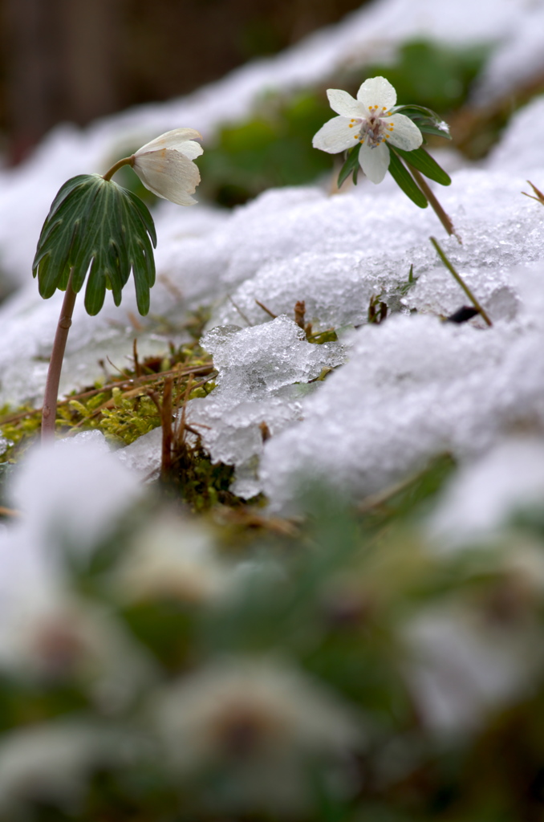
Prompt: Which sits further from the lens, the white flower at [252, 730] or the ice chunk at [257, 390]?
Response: the ice chunk

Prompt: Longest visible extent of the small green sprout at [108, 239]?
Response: 7.3 cm

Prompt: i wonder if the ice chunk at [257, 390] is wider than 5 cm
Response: no

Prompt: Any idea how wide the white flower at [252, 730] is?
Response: 2.0 cm

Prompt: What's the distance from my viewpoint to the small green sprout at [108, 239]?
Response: 19.1 cm

